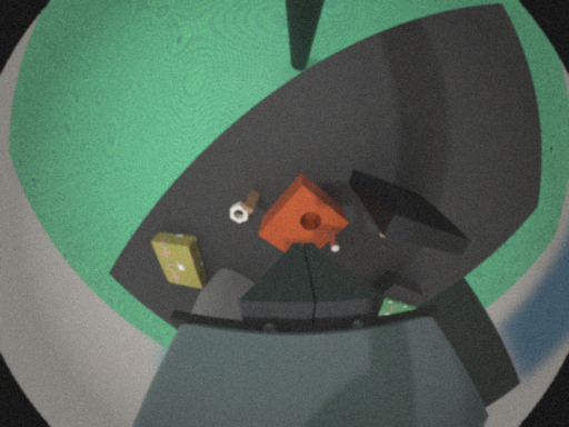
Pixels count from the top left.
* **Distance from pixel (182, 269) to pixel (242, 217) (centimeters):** 17.0
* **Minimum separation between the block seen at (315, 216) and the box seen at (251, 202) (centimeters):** 2.5
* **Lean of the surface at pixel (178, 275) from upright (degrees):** 90
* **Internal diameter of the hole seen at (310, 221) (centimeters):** 2.7
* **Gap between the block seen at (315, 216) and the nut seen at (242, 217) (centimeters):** 2.2
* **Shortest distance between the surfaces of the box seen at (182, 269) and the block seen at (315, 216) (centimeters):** 13.4
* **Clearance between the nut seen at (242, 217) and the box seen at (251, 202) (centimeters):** 2.0
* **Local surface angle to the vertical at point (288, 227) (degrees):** 90
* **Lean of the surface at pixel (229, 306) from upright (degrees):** 0
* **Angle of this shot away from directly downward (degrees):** 29
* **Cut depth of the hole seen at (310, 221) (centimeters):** 2.8
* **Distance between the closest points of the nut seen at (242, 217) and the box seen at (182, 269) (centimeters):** 9.3
